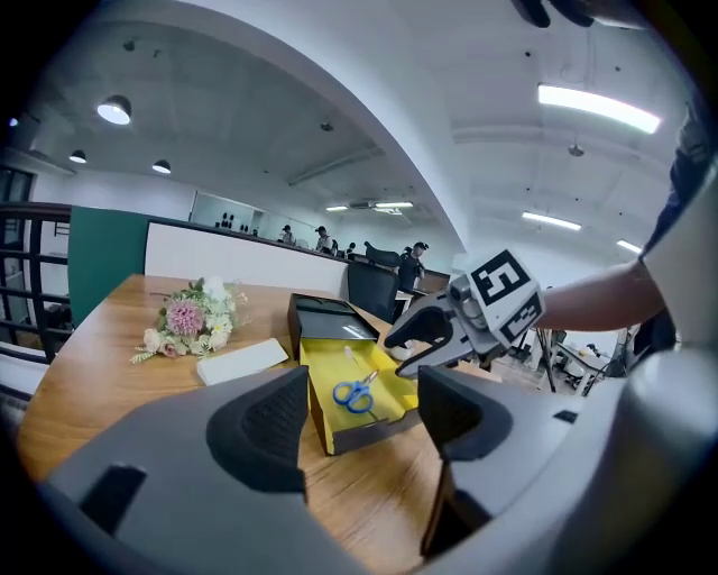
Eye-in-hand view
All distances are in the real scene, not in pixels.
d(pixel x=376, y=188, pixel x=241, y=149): 3.743 m.
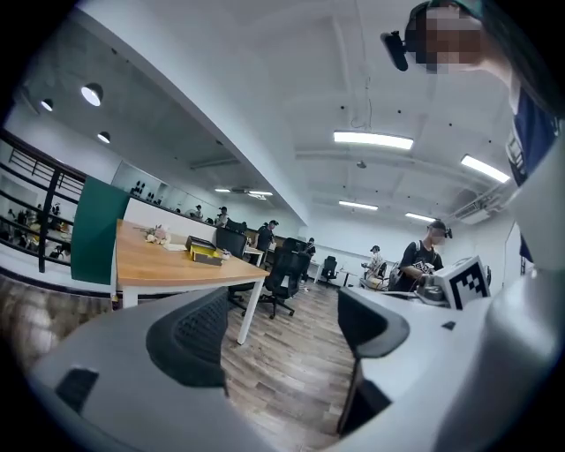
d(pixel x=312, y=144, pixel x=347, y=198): 2.539 m.
